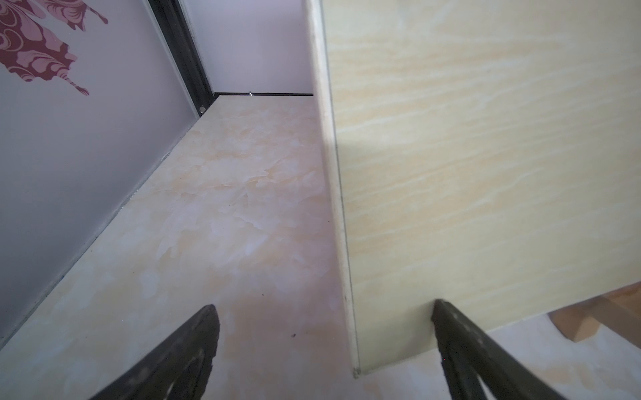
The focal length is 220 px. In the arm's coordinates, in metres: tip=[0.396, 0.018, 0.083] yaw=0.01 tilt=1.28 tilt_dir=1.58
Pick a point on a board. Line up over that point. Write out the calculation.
Board: at (479, 102)
Spot straight below the gripper: (325, 360)
Gap right in the image ≈ 0.049 m
Gap up in the image ≈ 0.032 m
Image right, in the arm's axes = (cos(yaw), sin(yaw)) = (cos(0.01), sin(0.01)) = (1.000, 0.010)
Image up, in the arm's axes = (-sin(yaw), cos(yaw)) = (-0.010, 1.000)
Move = gap right × image right + gap up × image up = 0.049 × (1.000, 0.010) + 0.032 × (-0.010, 1.000) = (0.049, 0.032) m
New position = tip + move = (0.396, 0.018) + (0.049, 0.032) = (0.445, 0.050) m
Distance to move = √(0.049² + 0.032²) = 0.059 m
Lined up before moving (within 0.02 m)? 0.059 ≥ 0.02, so no
